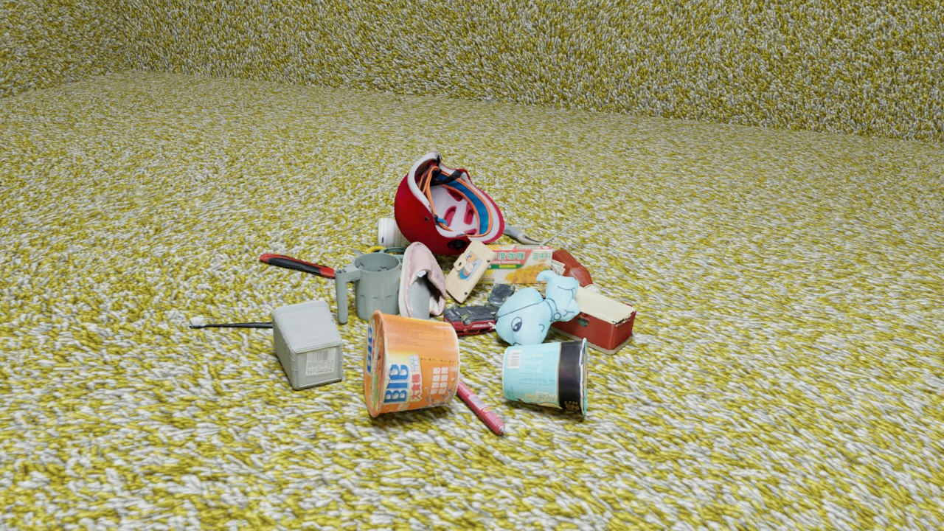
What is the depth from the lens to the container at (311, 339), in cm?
104.9
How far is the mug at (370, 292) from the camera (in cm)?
120.8
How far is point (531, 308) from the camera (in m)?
1.133
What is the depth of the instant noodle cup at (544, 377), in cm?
100.3
